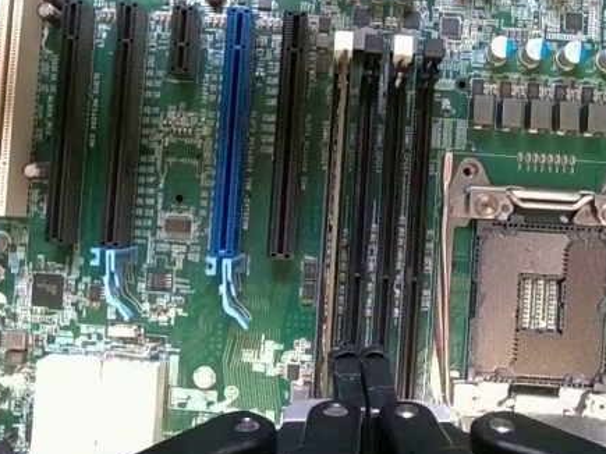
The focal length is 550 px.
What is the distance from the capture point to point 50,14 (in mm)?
197

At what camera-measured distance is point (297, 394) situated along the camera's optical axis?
20.3 cm

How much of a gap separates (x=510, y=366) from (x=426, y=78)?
108mm

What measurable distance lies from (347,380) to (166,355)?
0.093m

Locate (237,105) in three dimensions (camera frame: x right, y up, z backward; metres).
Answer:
(-0.024, 0.044, -0.198)

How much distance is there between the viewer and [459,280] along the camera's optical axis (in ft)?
0.654

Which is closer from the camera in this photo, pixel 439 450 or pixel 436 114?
pixel 439 450

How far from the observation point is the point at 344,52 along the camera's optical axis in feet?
0.608

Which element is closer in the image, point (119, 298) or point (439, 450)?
point (439, 450)

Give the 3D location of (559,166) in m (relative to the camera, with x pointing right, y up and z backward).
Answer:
(0.095, 0.022, -0.199)

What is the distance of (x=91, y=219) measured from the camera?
0.207 meters

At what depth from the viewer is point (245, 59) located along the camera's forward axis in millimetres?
196

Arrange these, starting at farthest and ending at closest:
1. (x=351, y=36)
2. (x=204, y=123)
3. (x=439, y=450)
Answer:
(x=204, y=123) → (x=351, y=36) → (x=439, y=450)

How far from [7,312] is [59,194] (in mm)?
51

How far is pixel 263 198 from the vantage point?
20.4cm

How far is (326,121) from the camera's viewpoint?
0.203 metres

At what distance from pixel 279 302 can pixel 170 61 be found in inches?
3.78
